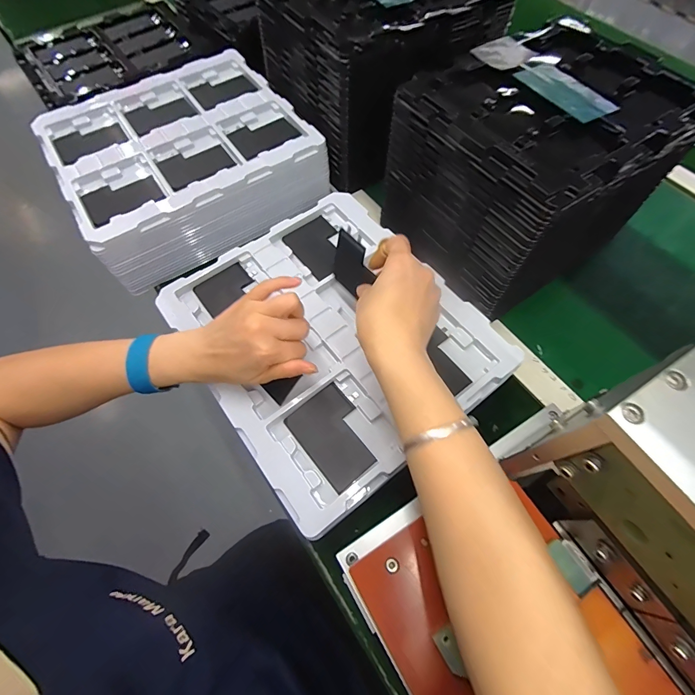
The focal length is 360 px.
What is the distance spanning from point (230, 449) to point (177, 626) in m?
0.71

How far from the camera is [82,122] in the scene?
0.52m

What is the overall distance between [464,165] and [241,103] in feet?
1.16

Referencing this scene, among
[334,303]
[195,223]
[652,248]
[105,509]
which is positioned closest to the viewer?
[334,303]

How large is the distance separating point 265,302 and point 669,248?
56.9cm

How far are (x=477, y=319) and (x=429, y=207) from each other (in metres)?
0.15

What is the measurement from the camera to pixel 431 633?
0.24 metres

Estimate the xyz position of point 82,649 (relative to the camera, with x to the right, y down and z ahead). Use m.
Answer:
(-0.147, 0.168, 0.202)

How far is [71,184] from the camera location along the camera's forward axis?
0.46 meters

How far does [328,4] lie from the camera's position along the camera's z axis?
0.47 m

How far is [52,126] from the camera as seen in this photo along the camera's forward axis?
511 mm

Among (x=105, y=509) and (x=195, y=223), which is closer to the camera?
(x=195, y=223)

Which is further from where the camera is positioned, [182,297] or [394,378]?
[182,297]

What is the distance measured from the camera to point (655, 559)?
187 mm

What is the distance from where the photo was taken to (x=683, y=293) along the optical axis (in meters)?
0.47

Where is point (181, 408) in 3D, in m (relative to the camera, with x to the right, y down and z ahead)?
(-0.395, 0.146, 0.866)

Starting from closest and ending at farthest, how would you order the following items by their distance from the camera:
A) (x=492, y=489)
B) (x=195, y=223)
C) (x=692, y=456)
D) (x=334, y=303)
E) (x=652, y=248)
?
(x=692, y=456) → (x=492, y=489) → (x=334, y=303) → (x=195, y=223) → (x=652, y=248)

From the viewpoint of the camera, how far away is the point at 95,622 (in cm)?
21.9

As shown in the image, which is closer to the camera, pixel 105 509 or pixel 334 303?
pixel 334 303

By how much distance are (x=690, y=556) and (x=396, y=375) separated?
0.550 feet

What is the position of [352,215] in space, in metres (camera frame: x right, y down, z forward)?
(0.007, -0.171, 0.472)

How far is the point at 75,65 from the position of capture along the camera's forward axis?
589 millimetres

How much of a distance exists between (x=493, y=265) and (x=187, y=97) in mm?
513
